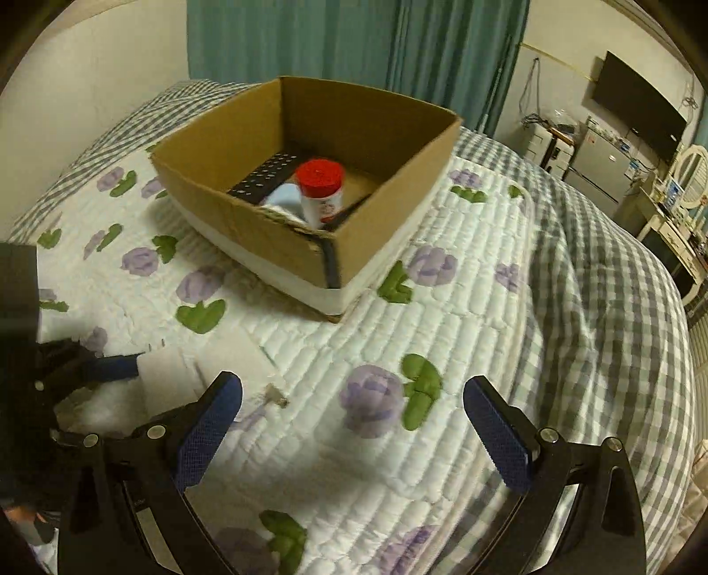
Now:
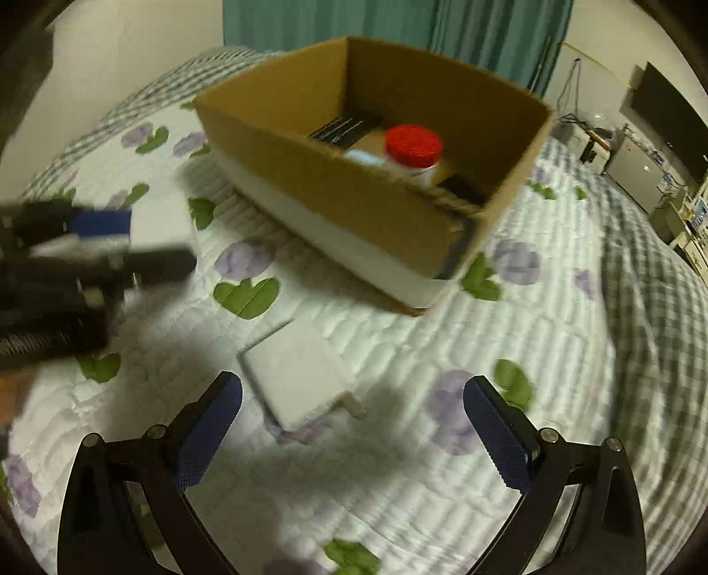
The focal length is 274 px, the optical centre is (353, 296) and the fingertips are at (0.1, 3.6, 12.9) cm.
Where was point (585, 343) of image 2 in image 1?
[501, 333]
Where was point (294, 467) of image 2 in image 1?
[239, 450]
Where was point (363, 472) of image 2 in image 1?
[291, 453]
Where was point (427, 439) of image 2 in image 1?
[341, 425]
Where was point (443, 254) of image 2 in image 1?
[321, 270]
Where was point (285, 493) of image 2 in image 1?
[232, 472]
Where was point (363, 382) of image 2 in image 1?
[290, 380]
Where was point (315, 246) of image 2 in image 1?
[252, 271]
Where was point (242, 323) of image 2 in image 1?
[198, 337]
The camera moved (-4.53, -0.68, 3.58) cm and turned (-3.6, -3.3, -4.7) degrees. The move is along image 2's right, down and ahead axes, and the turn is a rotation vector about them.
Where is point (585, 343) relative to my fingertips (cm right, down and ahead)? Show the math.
In image 1: (501, 333)
Lens distortion: too large to triangulate
Depth by eye ≈ 14.2 cm
Right of the camera ≈ 16.7 cm
Down from the camera ≈ 3.3 cm
From the fingertips = (right, down, depth) - fingertips = (16.7, 3.3, 14.2) - (0.1, 3.6, 12.9) = (16.6, -0.3, 1.3) cm
Is that point where the fingertips would close? no
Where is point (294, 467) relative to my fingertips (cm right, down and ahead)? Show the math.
In image 1: (239, 450)
Lens distortion: large, but it has little effect on this depth
Corrected for the turn = (239, 450) rotated by (3.6, 3.3, 4.7) degrees = (249, 416)
Disparity in y = 416 - 467 = -51 px
Pixels from centre = 416 - 296 = 120 px
Depth = (focal length * move down - pixels from centre * move ahead) / disparity = (274 * (-0.68) - 120 * 3.58) / (-51) = (-186.32 - 429.6) / (-51) = -615.92 / (-51) = 12.1 cm
Right of the camera ≈ -3.1 cm
Down from the camera ≈ 9.0 cm
From the fingertips = (right, down, depth) - fingertips = (-3.1, 9.0, 12.1) - (0.1, 3.6, 12.9) = (-3.2, 5.4, -0.8) cm
Is that point where the fingertips would close? no
